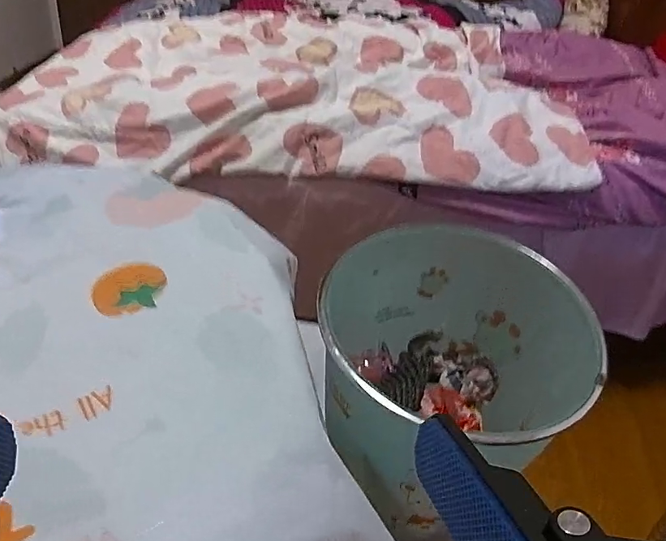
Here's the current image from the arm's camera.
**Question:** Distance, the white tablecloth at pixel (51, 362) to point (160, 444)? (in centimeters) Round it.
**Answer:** Best guess: 10 centimeters.

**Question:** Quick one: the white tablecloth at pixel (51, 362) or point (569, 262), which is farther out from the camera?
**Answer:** Point (569, 262) is further.

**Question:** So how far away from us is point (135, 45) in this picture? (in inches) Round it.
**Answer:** It's roughly 44 inches from the lens.

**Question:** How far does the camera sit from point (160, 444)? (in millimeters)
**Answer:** About 227 millimeters from the camera.

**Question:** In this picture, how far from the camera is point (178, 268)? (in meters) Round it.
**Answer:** Approximately 0.34 meters.

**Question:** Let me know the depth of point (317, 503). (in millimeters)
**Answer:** Estimated at 218 millimeters.

